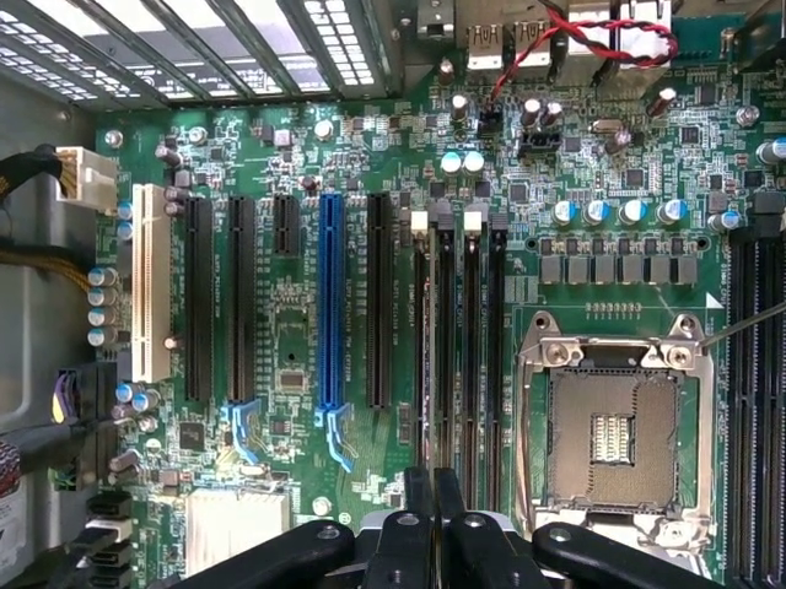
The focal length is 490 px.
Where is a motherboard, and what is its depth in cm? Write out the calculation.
Pixel: (359, 291)
Edges: (93, 323), (742, 316)
Apparent size = √((742 − 93)² + (323 − 316)²) = 649 px
Real size ≈ 27.2 cm
Distance = focal length × real size ÷ apparent size = 490 × 27.2 ÷ 649 = 20.5 cm
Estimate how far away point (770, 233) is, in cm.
17.1
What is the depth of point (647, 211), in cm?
19.4
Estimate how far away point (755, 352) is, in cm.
18.8
